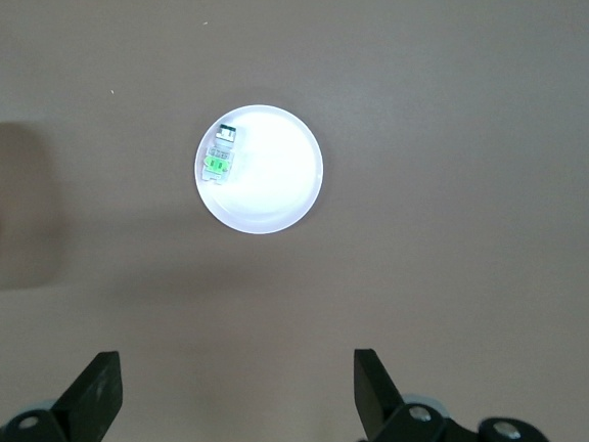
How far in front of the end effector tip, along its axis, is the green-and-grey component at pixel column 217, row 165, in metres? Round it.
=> 0.41 metres
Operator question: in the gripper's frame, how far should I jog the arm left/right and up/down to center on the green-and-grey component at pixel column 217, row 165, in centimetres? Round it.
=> Left: 5 centimetres / up: 8 centimetres
